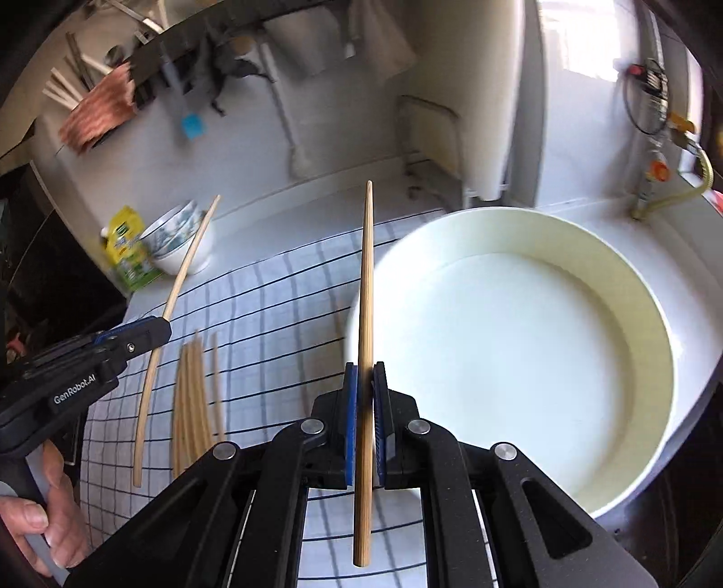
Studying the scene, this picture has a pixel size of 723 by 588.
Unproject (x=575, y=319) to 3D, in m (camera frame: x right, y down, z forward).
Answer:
(0.215, 0.011, 0.221)

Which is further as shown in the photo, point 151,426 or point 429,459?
point 151,426

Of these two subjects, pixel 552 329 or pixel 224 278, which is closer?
pixel 552 329

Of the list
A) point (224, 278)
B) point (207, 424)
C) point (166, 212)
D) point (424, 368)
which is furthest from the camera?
point (166, 212)

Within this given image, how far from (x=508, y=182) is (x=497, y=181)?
7.4cm

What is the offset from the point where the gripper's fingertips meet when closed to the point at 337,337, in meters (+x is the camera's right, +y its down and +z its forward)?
(-0.029, -0.005, 0.172)

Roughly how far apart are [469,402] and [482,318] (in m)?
0.085

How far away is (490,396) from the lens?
0.664 ft

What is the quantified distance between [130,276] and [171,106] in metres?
0.380

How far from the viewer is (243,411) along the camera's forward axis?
0.267m

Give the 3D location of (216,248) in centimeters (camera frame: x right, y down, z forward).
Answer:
(-29.1, -12.0, 48.9)

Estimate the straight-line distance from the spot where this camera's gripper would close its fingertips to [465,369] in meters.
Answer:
0.128

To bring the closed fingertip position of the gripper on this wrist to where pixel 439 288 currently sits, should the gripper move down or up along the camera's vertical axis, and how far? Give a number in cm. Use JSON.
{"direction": "up", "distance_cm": 5.8}

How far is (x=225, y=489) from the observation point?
49 mm

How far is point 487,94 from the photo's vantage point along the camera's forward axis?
0.669 ft

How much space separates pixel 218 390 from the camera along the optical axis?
28.6 centimetres

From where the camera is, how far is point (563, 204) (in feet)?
1.010

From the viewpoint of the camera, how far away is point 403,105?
14.69 inches

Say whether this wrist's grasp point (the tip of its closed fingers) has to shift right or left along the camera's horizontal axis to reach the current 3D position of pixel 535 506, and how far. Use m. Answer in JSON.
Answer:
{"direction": "right", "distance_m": 0.041}

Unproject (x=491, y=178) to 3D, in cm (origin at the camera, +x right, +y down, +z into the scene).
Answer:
(14.4, -14.6, 26.5)

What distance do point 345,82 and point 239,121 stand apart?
0.635 feet

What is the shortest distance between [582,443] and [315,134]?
56.0 cm

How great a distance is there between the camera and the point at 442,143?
0.320 meters

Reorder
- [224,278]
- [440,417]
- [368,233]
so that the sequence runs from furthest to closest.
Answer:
1. [224,278]
2. [440,417]
3. [368,233]

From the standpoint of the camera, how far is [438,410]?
0.679ft

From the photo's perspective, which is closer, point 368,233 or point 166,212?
point 368,233

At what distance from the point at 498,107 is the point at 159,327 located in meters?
0.356
